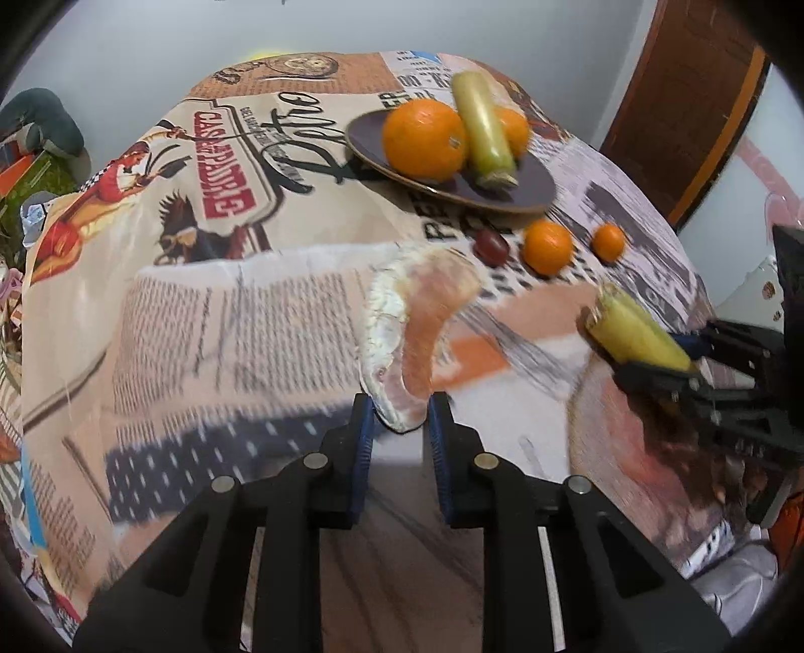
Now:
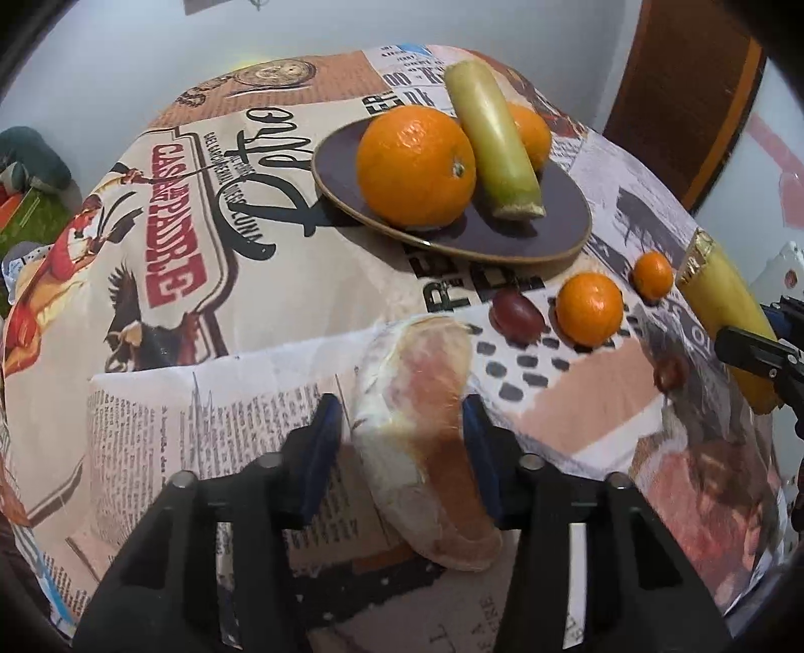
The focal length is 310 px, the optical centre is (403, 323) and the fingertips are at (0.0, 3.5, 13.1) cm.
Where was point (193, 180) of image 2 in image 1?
[234, 142]
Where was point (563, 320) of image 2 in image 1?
[526, 253]
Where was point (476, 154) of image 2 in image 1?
[468, 139]
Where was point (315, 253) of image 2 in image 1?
[344, 195]
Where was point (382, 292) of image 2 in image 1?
[393, 223]
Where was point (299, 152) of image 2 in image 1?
[327, 130]
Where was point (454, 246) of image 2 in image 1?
[450, 195]
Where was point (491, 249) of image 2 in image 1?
[476, 201]
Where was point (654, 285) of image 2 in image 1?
[609, 249]
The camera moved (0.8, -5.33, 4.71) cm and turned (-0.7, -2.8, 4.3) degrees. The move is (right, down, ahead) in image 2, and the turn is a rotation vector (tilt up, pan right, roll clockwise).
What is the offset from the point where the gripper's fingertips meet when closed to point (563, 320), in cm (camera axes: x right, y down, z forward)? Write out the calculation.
Same point in image 1: (526, 253)
Lens distortion: too large to triangulate
Depth ≈ 13.8 cm
Right of the camera ≈ 7.9 cm
Down from the camera ≈ -0.2 cm
Offset = (right, down, depth) − fingertips = (7.9, -0.2, 13.8) − (0.0, 3.5, 13.1) = (7.9, -3.7, 0.7) cm
Between the fingers? no
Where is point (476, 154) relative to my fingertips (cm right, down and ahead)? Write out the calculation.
Same point in image 1: (468, 139)
Lens distortion: too large to triangulate
Depth ≈ 15.6 cm
Right of the camera ≈ 4.2 cm
Down from the camera ≈ -9.7 cm
Offset = (right, down, depth) − fingertips = (4.2, -9.7, 15.6) − (0.0, 3.5, 13.1) = (4.2, -13.2, 2.5) cm
Between the fingers? no
